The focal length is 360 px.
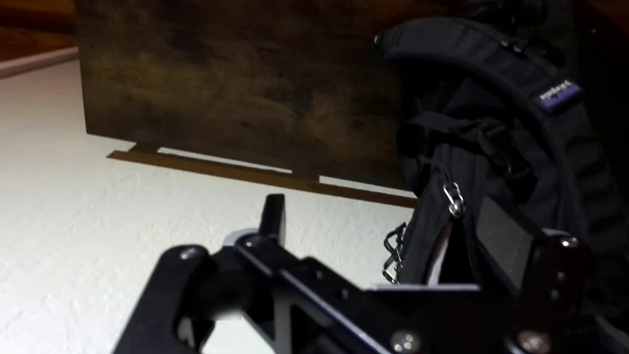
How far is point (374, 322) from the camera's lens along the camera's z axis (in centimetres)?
7.3

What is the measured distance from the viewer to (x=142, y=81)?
487 mm

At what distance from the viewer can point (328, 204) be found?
0.523 m

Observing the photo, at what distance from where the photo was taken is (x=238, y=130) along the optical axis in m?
0.514

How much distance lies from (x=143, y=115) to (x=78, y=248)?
0.708 ft

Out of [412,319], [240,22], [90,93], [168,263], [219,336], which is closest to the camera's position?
[412,319]

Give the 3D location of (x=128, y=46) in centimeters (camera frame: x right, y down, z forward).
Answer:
(-24.4, -17.0, 46.8)

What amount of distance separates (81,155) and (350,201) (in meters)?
0.399

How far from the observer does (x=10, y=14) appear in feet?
3.773

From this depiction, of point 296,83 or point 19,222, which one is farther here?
point 296,83

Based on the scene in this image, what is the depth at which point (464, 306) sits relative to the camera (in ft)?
0.295

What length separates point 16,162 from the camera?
1.574 feet

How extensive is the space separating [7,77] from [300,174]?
693 millimetres

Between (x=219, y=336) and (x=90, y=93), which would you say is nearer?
(x=219, y=336)

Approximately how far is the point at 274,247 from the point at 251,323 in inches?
0.98

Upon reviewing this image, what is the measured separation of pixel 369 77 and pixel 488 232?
36.2cm

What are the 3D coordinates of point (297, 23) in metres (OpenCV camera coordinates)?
(-0.025, -0.194, 0.453)

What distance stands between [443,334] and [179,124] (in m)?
0.498

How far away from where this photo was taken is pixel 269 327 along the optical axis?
0.347ft

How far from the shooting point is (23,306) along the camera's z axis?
29.5 cm

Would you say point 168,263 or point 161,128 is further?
point 161,128

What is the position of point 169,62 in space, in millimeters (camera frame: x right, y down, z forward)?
(-194, -153, 476)

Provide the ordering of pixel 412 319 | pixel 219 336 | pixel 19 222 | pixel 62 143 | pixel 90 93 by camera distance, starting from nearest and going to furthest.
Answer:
1. pixel 412 319
2. pixel 219 336
3. pixel 19 222
4. pixel 90 93
5. pixel 62 143
